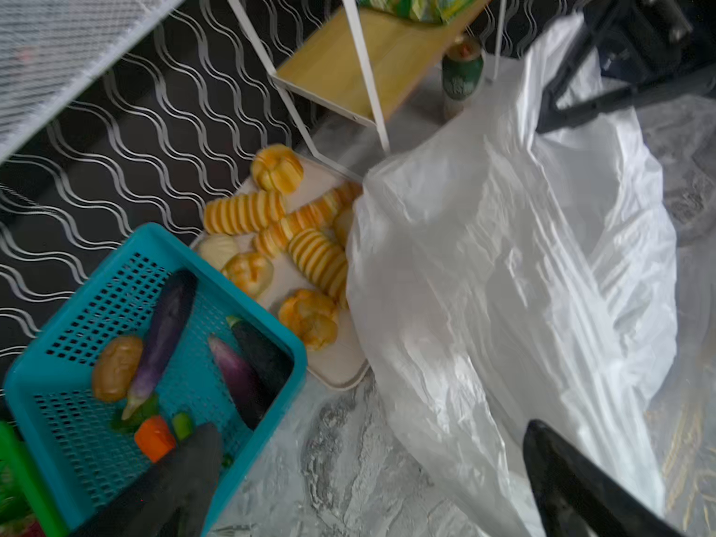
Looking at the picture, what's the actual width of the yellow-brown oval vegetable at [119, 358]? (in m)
It's about 0.050 m across.

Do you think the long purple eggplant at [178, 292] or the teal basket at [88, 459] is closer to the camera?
It looks like the teal basket is nearer.

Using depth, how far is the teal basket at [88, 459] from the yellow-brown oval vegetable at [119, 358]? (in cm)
That's roughly 11.8 cm.

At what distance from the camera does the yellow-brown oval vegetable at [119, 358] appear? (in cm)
44.3 cm.

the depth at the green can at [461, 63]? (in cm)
About 45.2 cm from the camera.

